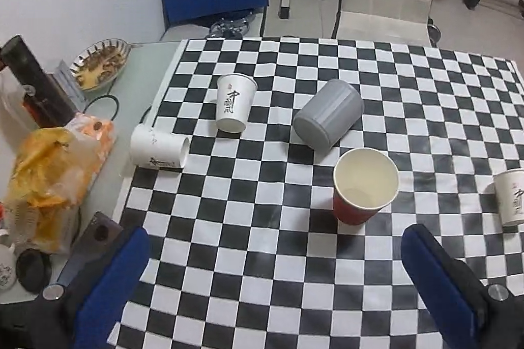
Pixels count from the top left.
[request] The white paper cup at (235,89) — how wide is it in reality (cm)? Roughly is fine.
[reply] 6
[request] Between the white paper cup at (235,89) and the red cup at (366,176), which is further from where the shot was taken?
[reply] white paper cup
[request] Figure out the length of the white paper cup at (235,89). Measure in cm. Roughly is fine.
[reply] 11
